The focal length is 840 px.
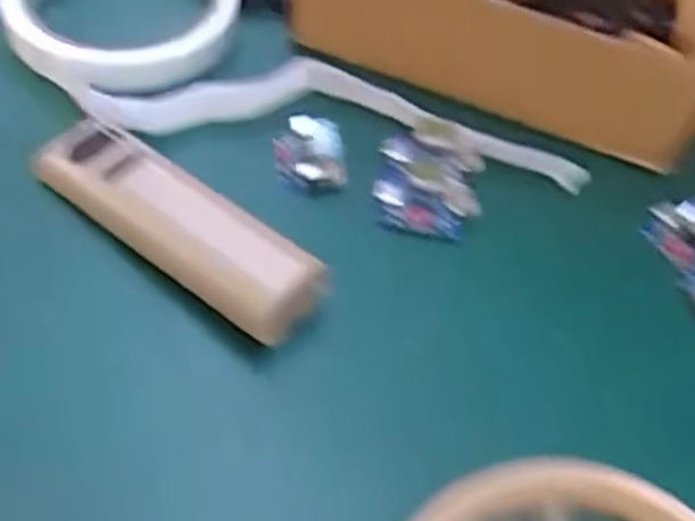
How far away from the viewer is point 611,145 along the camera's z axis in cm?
33.1

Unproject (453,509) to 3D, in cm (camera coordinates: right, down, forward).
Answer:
(1.6, 3.8, 13.1)

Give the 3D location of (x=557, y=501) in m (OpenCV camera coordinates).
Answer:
(0.033, 0.037, 0.132)

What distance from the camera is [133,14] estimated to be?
1.217 feet

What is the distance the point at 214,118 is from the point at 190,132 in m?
0.010

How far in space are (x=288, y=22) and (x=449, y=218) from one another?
0.395 ft

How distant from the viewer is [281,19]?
356 mm

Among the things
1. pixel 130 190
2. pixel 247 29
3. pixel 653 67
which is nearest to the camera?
pixel 130 190

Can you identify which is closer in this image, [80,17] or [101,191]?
[101,191]

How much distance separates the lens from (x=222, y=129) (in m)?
0.323

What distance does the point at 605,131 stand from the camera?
1.074ft

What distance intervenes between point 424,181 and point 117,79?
0.392 ft

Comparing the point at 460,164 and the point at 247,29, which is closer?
the point at 460,164

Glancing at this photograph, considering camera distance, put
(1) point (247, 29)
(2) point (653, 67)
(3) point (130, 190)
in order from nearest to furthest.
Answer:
(3) point (130, 190) → (2) point (653, 67) → (1) point (247, 29)

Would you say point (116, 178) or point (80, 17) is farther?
point (80, 17)

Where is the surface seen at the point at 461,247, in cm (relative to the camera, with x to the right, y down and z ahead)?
(4.0, -0.5, 30.0)

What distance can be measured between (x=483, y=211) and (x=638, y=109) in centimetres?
7.2

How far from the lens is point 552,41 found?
304 mm

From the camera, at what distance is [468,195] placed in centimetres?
30.3

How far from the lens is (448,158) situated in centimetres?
31.1

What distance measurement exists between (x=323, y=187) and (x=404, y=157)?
0.109ft

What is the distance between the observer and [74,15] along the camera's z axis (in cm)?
36.9

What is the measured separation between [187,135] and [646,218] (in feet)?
0.568
